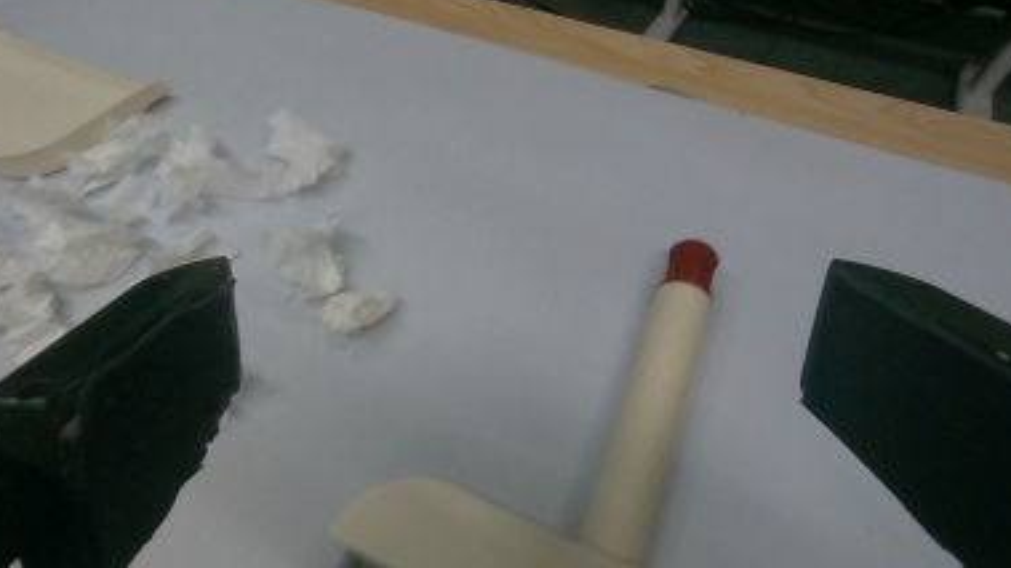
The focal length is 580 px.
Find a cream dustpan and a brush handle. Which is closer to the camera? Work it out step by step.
Cream dustpan: pixel (4, 105), depth ≈ 35.7 cm
Brush handle: pixel (628, 489), depth ≈ 19.3 cm
Comparison: 19.3 < 35.7
Closer to the camera: brush handle
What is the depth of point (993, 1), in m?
1.285
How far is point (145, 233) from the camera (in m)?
0.289
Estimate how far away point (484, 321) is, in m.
0.254
